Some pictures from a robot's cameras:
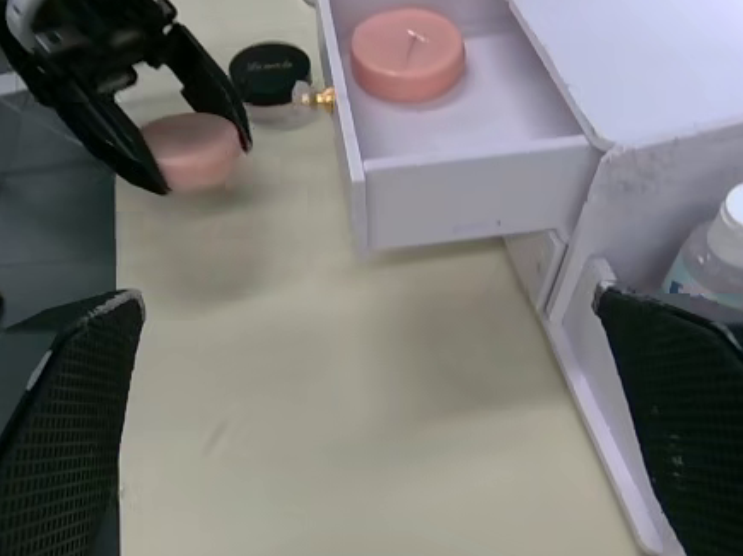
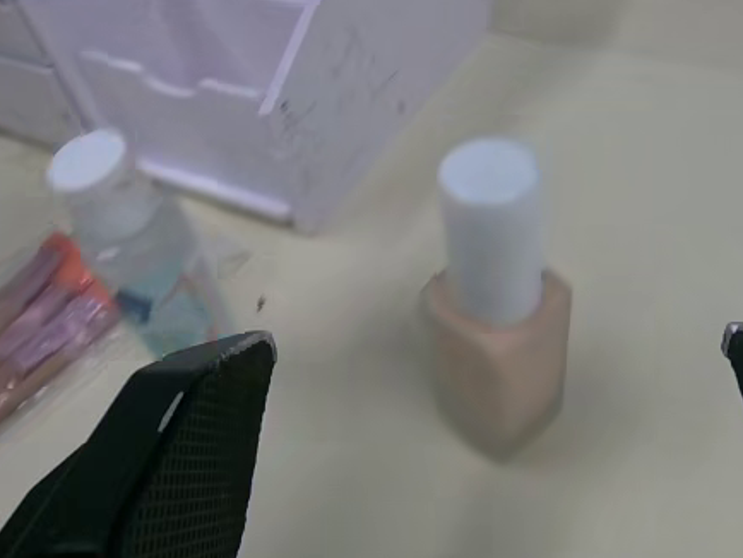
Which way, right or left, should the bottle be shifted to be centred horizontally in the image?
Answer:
right
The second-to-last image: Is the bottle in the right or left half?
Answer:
right
